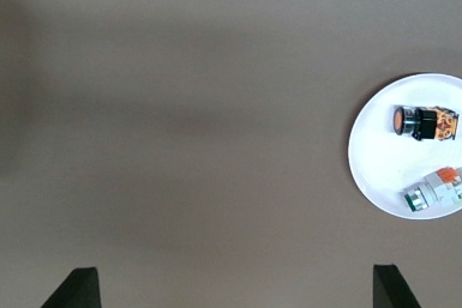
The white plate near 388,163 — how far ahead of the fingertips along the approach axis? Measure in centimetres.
40.4
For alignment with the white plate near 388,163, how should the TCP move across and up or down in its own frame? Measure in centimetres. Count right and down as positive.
(16.4, 5.8)
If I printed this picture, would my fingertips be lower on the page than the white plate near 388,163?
yes
